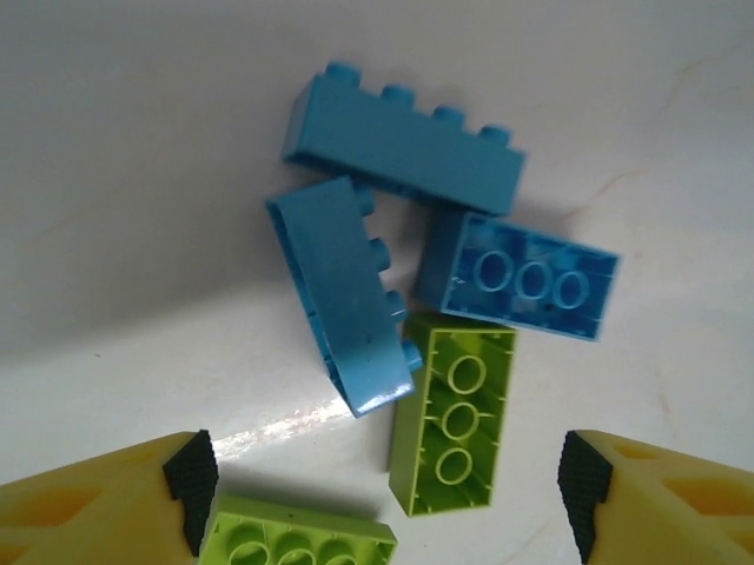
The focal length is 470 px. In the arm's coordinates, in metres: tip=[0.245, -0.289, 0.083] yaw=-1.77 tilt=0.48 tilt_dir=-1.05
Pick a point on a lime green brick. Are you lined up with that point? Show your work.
Lime green brick: at (252, 532)
Going straight down, the gripper lands at: (337, 393)
Gap right in the image ≈ -0.024 m
Gap up in the image ≈ -0.051 m
Image right, in the arm's axes = (cos(yaw), sin(yaw)) = (cos(-1.77), sin(-1.77)) = (-0.198, -0.980)
Image up, in the arm's axes = (-sin(yaw), cos(yaw)) = (0.980, -0.198)
Move = gap right × image right + gap up × image up = -0.024 × (-0.198, -0.980) + (-0.051) × (0.980, -0.198) = (-0.045, 0.034) m
New position = tip + move = (0.245, -0.289) + (-0.045, 0.034) = (0.200, -0.255) m
Length of the move = √((-0.045)² + 0.034²) = 0.056 m
Lined up (within 0.02 m)? 0.056 ≥ 0.02, so no
